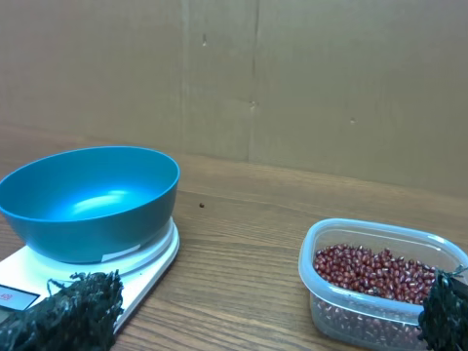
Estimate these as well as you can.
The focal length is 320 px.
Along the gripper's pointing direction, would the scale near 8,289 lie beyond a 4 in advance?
yes

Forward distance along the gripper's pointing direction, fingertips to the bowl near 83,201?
10.1 in

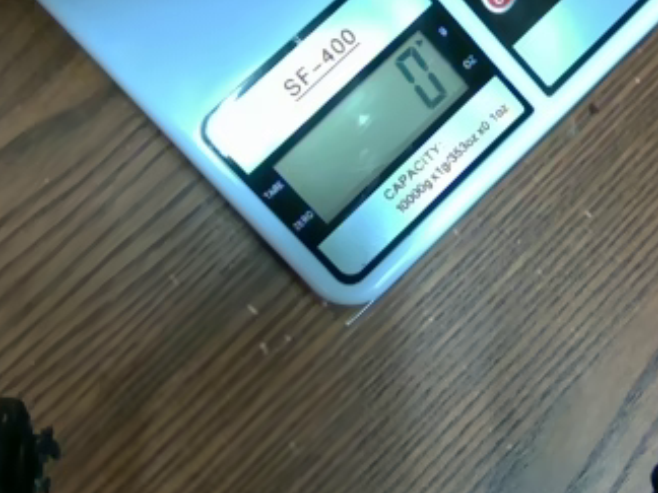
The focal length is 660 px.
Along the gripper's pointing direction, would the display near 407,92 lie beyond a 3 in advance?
yes

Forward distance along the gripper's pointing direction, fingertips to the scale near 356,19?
3.8 in

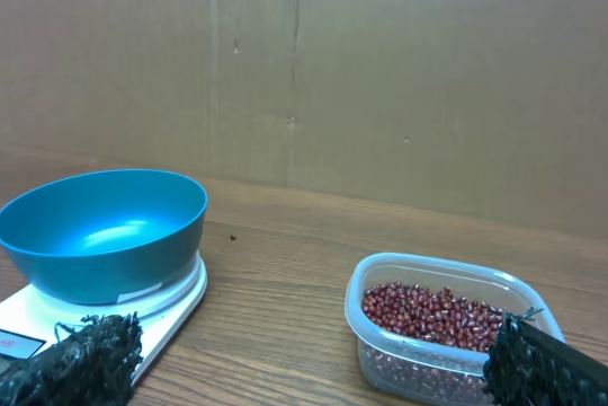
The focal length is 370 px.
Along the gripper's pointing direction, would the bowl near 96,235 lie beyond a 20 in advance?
no

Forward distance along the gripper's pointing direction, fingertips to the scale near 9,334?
5.7 in

